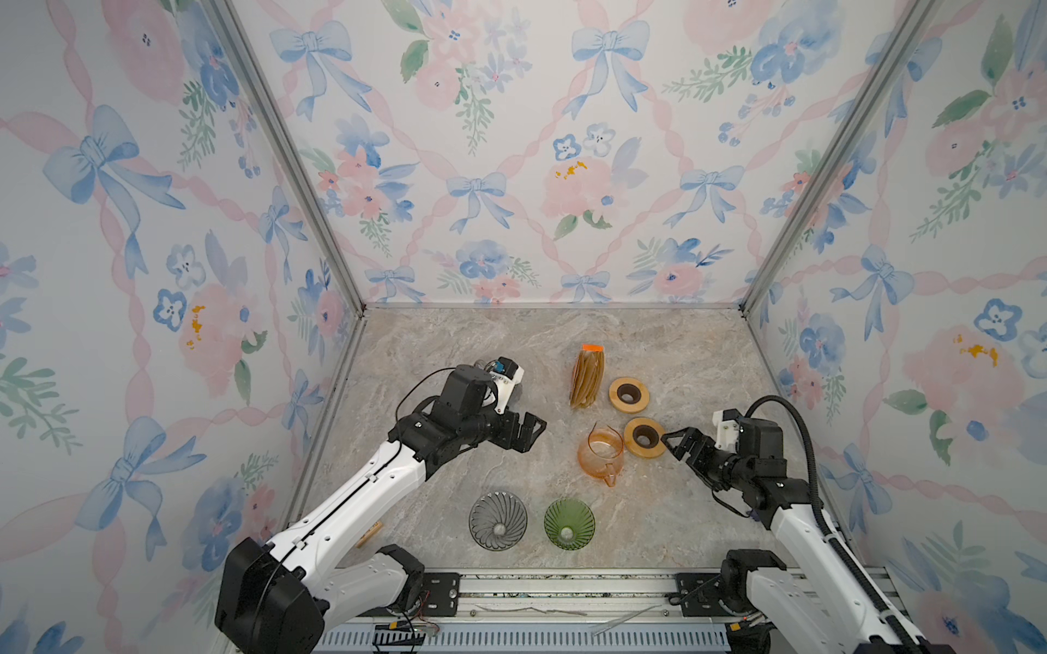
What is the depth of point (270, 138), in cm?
85.9
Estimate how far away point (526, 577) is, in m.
0.786
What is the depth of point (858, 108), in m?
0.832
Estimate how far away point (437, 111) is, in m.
0.865
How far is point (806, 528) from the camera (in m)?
0.536
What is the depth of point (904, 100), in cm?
76.7
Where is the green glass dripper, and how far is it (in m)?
(569, 524), 0.821 m
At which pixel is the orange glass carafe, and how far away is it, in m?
(597, 459), 0.952 m
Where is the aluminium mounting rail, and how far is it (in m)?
(450, 598), 0.750 m
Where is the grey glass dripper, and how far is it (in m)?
(499, 520), 0.823 m
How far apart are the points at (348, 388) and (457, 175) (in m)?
0.606
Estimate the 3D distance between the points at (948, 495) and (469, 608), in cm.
83.3
